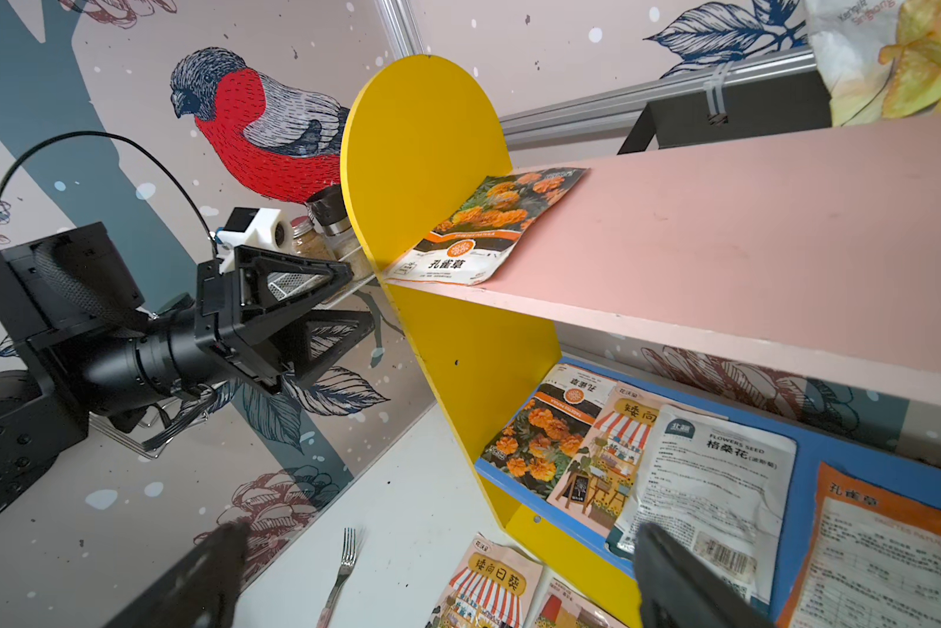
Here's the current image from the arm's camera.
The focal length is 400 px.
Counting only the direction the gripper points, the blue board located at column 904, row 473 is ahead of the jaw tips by 17 cm.
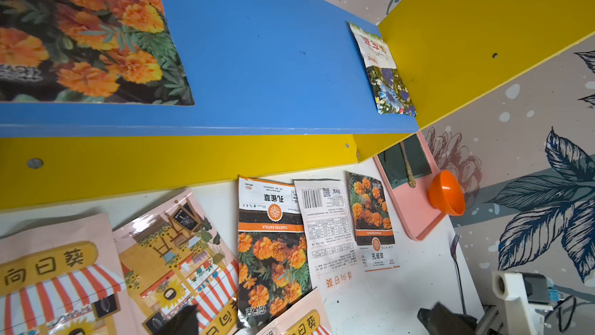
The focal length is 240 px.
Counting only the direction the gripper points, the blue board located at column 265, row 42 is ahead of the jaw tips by 21 cm.
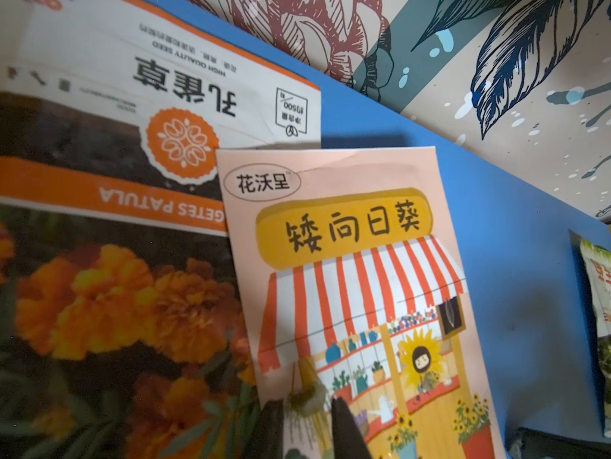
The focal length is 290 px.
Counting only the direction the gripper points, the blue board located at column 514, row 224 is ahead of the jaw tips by 13 cm.
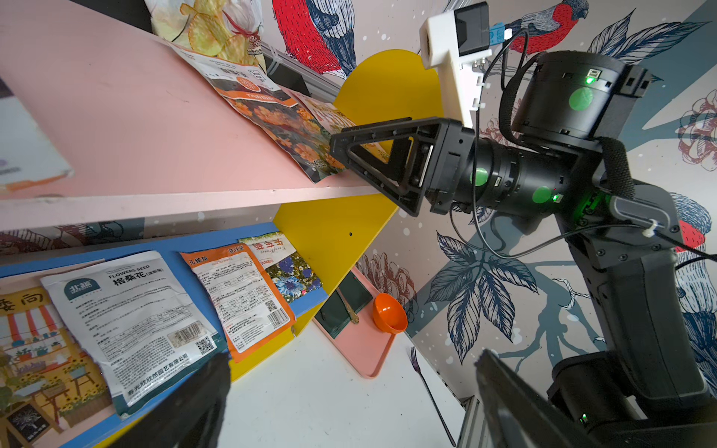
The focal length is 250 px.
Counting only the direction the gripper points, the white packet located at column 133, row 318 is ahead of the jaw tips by 14 cm.
